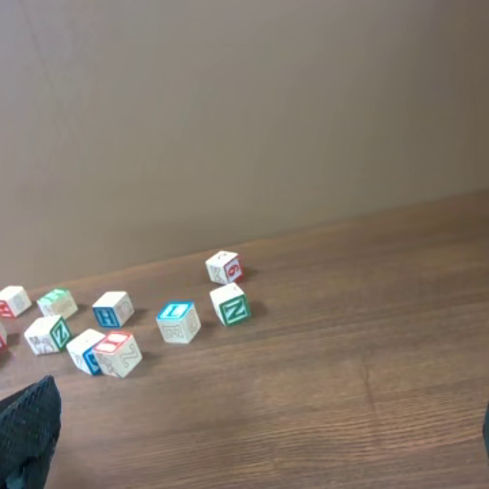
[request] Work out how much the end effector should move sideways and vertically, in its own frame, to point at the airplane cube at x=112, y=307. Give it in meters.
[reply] 0.181 m to the left, then 0.196 m down
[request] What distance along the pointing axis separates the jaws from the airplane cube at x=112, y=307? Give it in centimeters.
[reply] Roughly 34.1 cm
